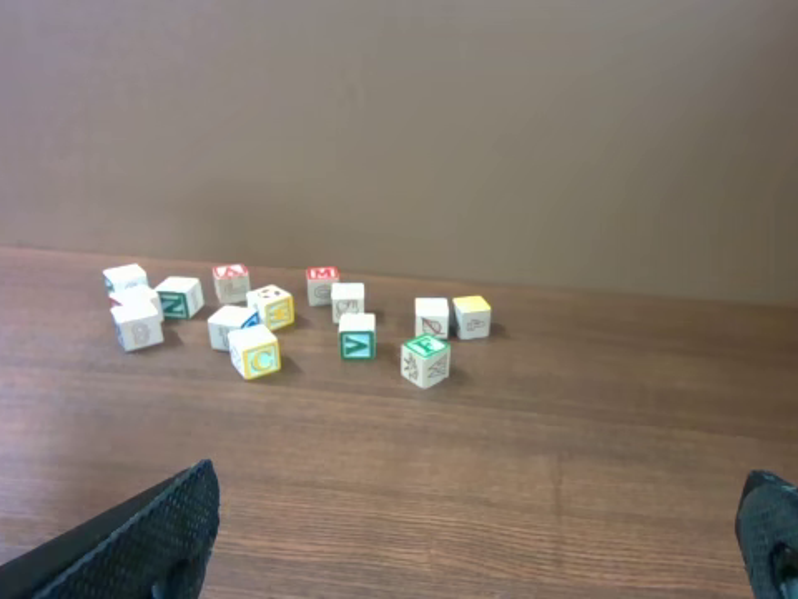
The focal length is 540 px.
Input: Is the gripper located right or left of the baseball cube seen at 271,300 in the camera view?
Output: right
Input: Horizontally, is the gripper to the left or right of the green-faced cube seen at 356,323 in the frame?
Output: right
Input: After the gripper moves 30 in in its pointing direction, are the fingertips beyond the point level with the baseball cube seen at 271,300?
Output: Yes.
